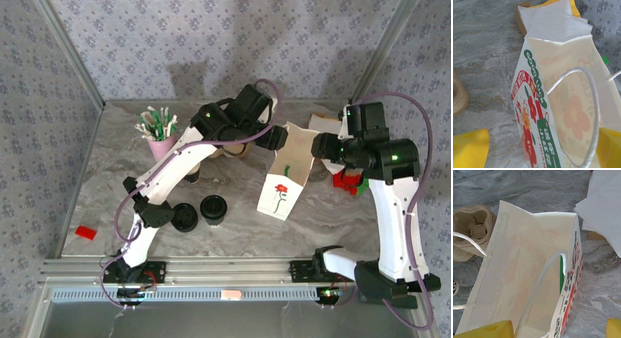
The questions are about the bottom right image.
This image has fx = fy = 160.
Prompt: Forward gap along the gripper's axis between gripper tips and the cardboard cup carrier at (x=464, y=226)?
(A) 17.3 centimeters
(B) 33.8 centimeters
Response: B

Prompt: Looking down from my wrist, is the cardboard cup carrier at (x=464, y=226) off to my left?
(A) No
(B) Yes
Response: B

